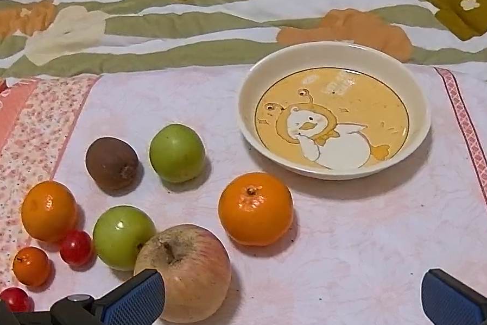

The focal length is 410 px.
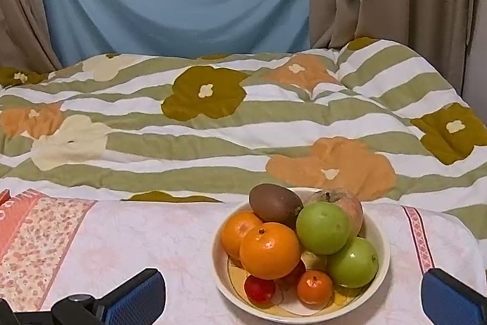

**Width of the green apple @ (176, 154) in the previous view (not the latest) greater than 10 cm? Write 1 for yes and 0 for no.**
0

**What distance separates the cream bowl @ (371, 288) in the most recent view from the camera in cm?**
39

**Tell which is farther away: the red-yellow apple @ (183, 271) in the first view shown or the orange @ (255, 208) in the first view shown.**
orange

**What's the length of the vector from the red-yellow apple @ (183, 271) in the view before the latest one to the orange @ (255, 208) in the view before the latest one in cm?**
8

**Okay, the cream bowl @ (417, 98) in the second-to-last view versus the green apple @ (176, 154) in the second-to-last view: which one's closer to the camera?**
green apple

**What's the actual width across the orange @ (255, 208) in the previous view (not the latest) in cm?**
6

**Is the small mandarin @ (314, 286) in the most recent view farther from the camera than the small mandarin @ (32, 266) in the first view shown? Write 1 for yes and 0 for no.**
1

